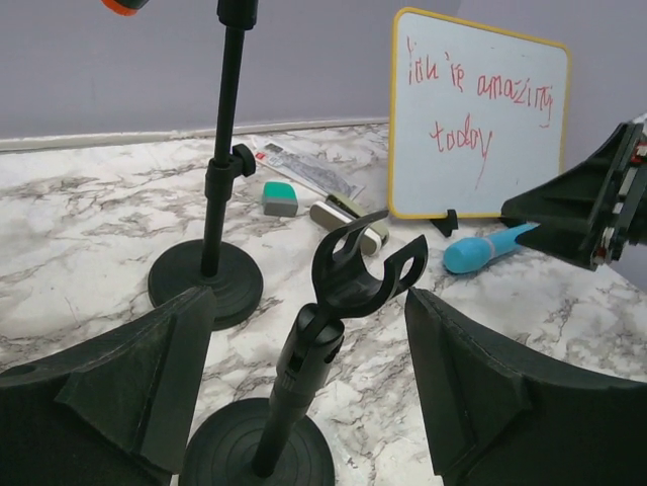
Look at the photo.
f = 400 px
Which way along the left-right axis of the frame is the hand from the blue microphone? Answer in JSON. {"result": "left"}
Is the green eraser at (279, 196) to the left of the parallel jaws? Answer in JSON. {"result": true}
